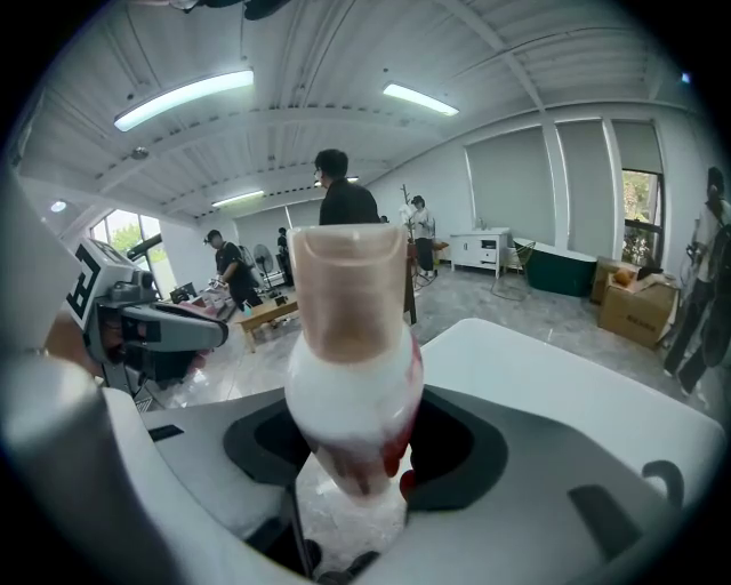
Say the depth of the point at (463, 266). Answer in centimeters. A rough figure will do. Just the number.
344
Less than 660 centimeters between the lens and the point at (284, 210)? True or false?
true
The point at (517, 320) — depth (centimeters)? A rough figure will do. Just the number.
149
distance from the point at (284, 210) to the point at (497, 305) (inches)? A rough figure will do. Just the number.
224
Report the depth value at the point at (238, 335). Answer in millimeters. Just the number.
2395
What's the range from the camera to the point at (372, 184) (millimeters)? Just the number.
4920
